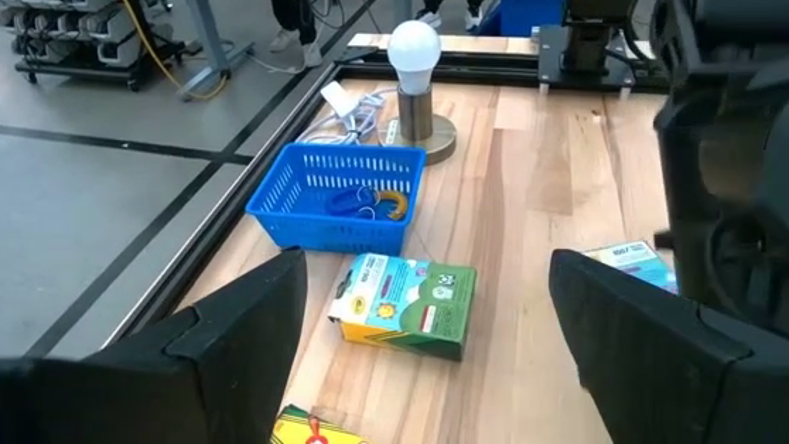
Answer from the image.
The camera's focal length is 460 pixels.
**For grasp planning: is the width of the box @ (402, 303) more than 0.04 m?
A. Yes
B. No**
A.

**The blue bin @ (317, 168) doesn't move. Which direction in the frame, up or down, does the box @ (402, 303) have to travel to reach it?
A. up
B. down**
A.

